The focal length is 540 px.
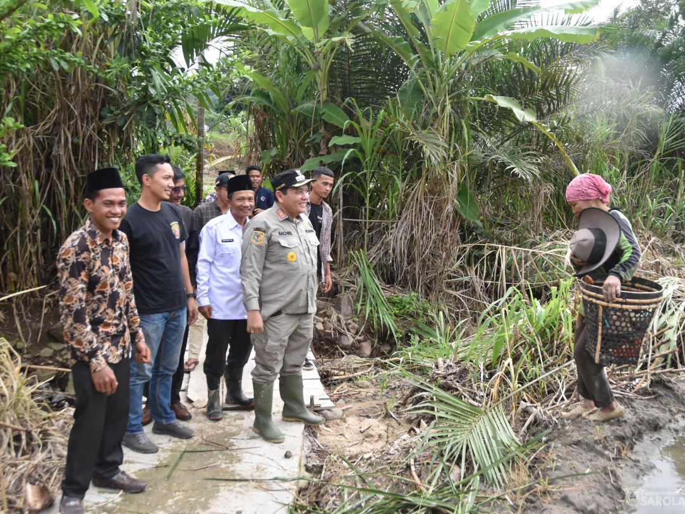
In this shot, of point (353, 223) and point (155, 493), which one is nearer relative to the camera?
point (155, 493)

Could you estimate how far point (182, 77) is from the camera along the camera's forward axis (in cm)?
517

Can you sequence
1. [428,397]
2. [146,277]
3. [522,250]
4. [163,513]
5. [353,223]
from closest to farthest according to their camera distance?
[163,513] → [146,277] → [428,397] → [522,250] → [353,223]

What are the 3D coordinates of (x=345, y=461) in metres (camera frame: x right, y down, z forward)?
(0.02, 1.25, 3.28)

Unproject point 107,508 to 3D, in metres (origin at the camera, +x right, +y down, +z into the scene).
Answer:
(-1.21, 1.29, 2.75)

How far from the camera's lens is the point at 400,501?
9.46 feet

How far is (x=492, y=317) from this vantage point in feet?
15.4

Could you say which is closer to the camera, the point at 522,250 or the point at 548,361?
the point at 548,361

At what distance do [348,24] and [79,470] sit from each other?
19.8ft

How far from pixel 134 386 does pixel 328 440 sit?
1443 millimetres

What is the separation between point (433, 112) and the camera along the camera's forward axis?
22.1 feet

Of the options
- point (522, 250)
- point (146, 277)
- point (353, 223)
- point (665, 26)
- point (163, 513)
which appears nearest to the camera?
point (163, 513)

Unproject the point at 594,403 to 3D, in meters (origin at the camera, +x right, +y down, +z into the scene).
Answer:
(1.71, 0.99, 3.64)

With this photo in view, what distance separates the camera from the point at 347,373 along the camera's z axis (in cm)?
561

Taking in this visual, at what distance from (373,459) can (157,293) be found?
1.77m

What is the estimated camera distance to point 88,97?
16.1 ft

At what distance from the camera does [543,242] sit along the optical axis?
6.99 m

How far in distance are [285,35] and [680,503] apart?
5881 mm

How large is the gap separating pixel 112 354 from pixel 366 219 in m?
4.52

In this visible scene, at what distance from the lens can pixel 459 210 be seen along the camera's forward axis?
22.2ft

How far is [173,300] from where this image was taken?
11.2 ft

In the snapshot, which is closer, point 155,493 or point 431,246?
point 155,493

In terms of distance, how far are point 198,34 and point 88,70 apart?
144cm
